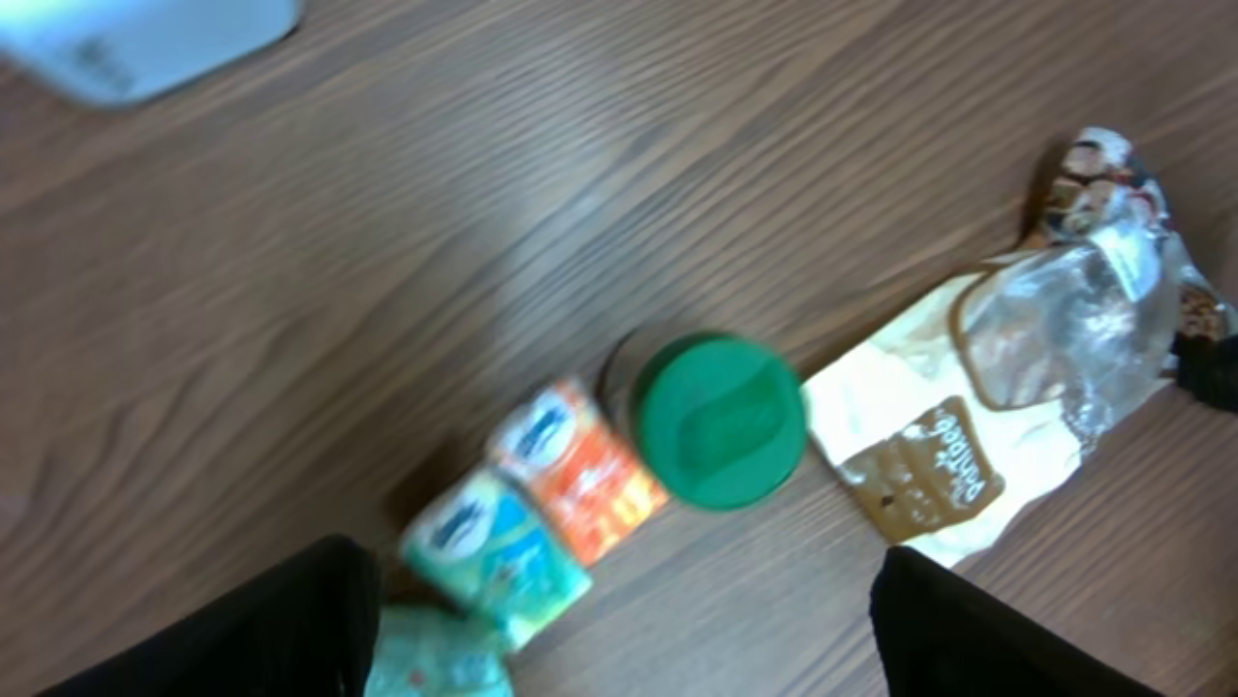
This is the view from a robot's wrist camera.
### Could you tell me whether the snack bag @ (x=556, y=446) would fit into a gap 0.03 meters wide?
No.

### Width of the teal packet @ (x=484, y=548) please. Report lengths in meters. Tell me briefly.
About 0.053 meters across.

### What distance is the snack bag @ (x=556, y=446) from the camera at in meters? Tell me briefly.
Roughly 0.277 meters.

